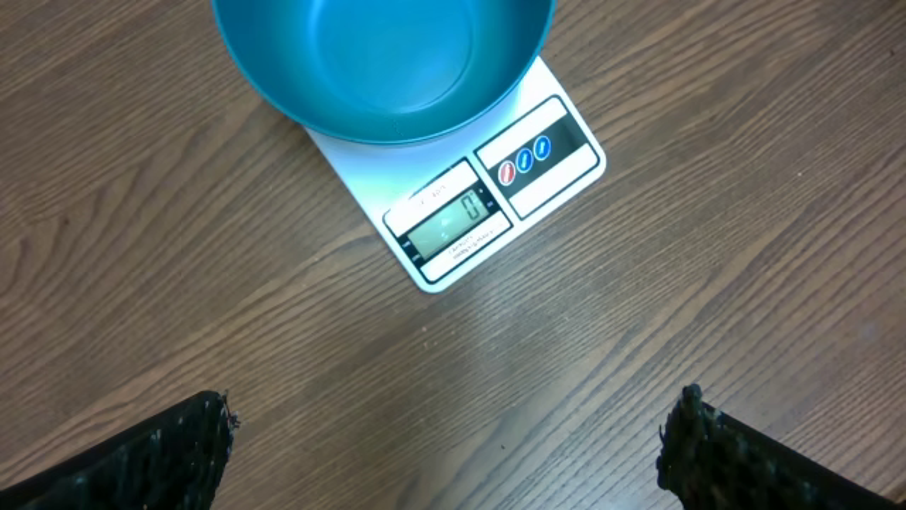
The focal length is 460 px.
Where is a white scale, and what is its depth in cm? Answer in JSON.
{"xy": [455, 191], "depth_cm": 29.9}
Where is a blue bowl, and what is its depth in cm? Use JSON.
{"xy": [382, 71], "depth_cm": 29.1}
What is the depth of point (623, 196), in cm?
32.2
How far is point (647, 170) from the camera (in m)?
0.32
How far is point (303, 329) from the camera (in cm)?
31.4
